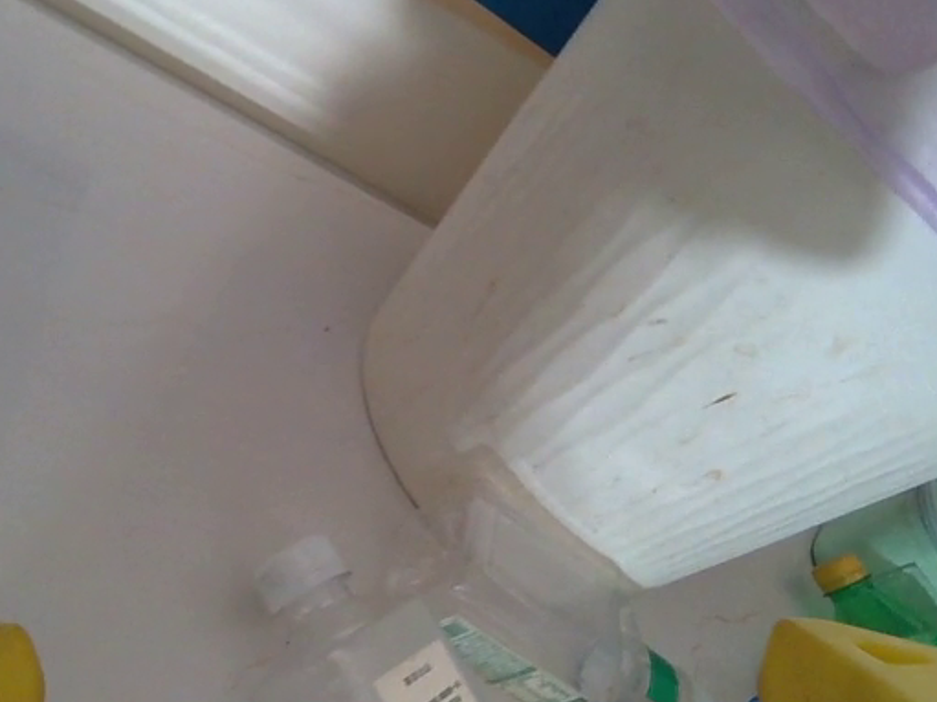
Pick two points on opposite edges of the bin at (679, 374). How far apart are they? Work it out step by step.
Real size ~ 21.1 cm
Edges: (469, 181), (893, 494)
Size in the image = sqrt((893 - 469)**2 + (494 - 181)**2) = 527 px
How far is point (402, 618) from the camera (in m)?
0.24
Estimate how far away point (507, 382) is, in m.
0.29
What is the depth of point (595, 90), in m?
0.25
